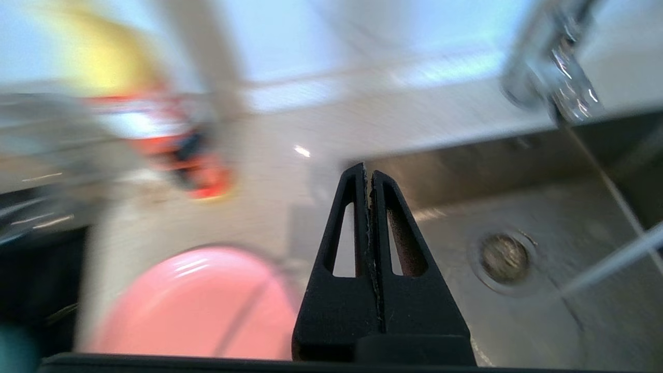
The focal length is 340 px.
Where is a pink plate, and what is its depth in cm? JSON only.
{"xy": [205, 306], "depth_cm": 33.7}
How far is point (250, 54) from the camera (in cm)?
38.2
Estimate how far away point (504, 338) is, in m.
0.51
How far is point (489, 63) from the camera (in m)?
0.45
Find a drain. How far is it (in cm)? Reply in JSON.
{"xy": [503, 255], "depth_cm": 56.3}
